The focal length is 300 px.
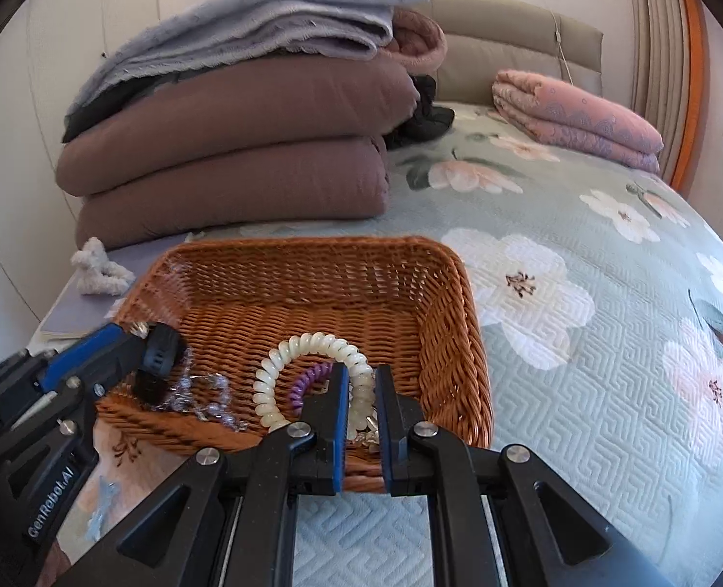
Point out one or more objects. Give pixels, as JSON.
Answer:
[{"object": "cream spiral coil", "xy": [310, 361]}]

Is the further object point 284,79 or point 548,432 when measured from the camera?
point 284,79

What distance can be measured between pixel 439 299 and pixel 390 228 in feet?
0.577

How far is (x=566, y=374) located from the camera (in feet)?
0.668

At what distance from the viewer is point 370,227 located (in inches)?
14.80

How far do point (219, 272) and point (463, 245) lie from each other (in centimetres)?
27.2

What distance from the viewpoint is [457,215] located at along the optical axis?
0.389m

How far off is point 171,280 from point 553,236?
0.473 metres

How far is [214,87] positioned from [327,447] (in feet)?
1.387

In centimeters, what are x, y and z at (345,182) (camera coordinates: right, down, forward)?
(-2.0, -13.7, 35.0)

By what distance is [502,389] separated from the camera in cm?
20.3

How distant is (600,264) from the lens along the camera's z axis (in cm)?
30.3

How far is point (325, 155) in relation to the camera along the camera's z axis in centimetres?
34.7

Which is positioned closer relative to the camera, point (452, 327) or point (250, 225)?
point (452, 327)

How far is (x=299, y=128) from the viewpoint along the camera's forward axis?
1.062 feet

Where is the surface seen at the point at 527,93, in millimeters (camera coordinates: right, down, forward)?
(547, -661, 707)

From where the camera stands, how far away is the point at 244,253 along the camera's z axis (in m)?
0.260
